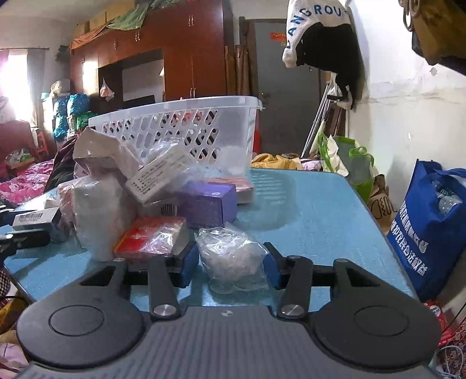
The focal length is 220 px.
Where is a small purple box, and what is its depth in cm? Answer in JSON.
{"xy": [207, 204], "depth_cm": 19.7}
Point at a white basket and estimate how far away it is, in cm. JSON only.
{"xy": [215, 128], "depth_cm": 26.5}
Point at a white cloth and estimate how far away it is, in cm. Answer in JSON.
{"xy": [298, 16], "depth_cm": 85.9}
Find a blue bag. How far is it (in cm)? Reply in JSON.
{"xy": [78, 103], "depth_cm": 237.0}
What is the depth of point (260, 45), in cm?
219.9
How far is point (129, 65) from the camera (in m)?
2.643
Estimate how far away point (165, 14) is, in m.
1.939
